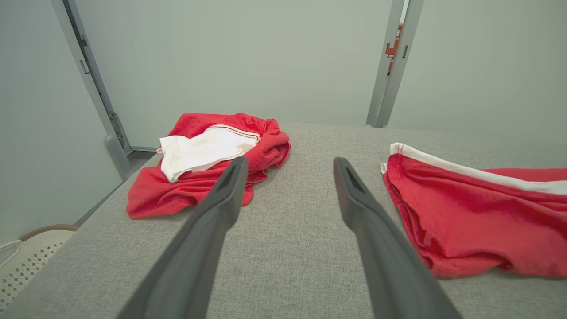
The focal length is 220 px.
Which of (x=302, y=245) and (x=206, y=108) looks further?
(x=206, y=108)

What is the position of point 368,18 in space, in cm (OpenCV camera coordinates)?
(23.9, -37.5, 59.5)

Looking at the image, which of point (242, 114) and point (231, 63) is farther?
point (231, 63)

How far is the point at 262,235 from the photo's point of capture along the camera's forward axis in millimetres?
222

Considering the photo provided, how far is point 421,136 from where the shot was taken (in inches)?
16.20

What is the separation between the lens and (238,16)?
623mm

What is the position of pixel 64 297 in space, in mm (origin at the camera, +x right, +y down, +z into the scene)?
(-193, 128, 175)

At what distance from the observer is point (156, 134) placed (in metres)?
0.859

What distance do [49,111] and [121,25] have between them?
360 millimetres

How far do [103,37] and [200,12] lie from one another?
0.355 metres

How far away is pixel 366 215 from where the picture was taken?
7.2 cm

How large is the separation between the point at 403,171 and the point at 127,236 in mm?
337

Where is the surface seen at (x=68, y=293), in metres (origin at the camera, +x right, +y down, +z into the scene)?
(-0.191, 0.126, 0.178)

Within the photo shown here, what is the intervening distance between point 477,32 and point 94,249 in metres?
0.935

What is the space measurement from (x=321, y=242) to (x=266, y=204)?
7.7 centimetres

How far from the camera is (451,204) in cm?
24.4

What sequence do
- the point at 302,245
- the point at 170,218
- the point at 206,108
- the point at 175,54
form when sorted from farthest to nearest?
the point at 206,108 → the point at 175,54 → the point at 170,218 → the point at 302,245

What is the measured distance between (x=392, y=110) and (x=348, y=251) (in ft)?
2.110

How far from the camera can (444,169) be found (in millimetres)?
255

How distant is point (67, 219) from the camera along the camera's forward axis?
53.3cm

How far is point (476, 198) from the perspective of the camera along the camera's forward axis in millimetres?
233

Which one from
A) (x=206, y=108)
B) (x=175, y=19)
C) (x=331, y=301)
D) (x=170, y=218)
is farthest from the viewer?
(x=206, y=108)

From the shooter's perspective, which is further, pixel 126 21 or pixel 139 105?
pixel 139 105
